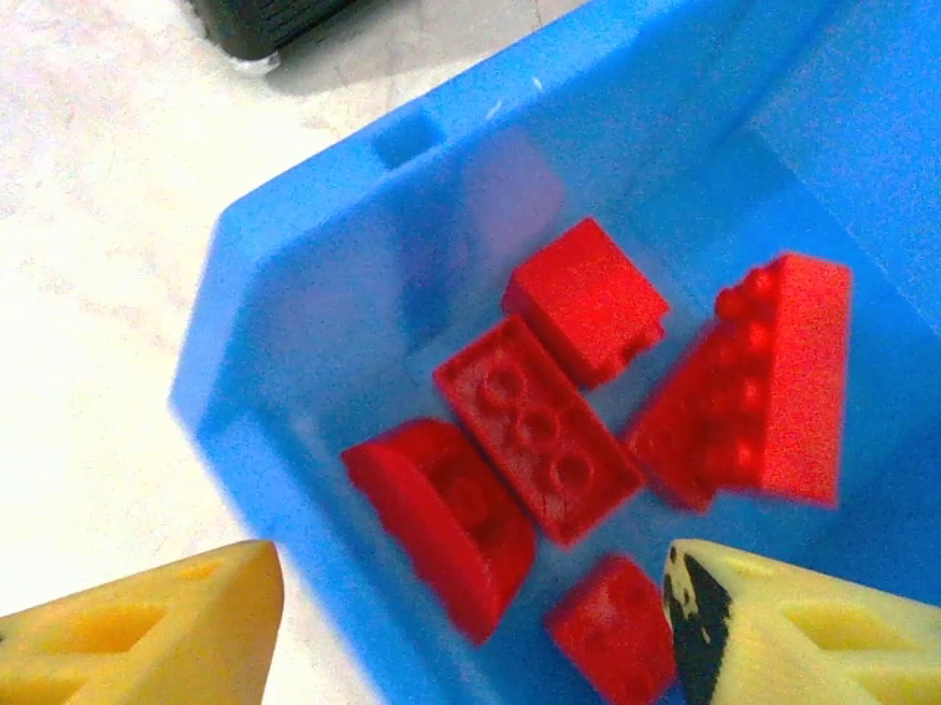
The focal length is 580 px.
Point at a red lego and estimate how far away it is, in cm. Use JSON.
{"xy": [590, 304], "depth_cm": 17.0}
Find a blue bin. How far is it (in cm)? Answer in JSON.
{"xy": [662, 135], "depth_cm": 16.5}
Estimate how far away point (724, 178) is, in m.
0.22
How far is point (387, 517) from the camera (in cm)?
16.9
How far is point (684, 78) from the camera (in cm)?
13.7
